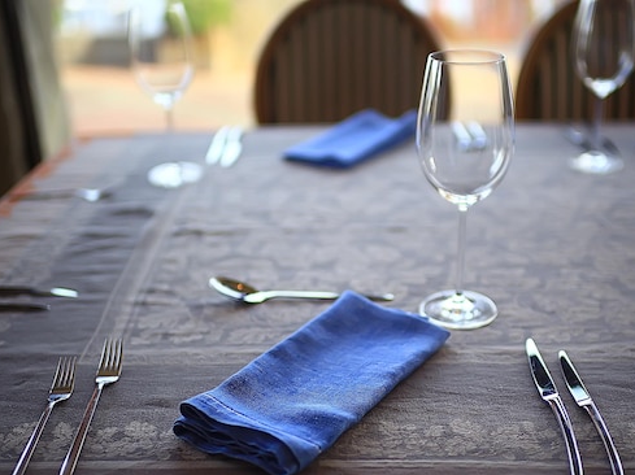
Operator: Give me the width of the tall wine glass at (465, 157), please. Report lengths in centimeters. A rough figure will do. Reply in plain English.
Robot: That'd be about 7cm.
Operator: Determine the length of the tall wine glass at (465, 157). Report lengths in centimeters. A rough figure will do. Reply in plain English.
Robot: I'd guess 22cm.
Operator: Tell me the distance between the camera and the silver knife at (557, 410). Report lengths in centimeters. A rough figure will do. Reply in plain English.
Robot: It's about 101cm away.
Operator: Check the length of the silver spoon at (282, 293). Report lengths in centimeters. A rough figure will do. Reply in plain English.
Robot: around 16cm
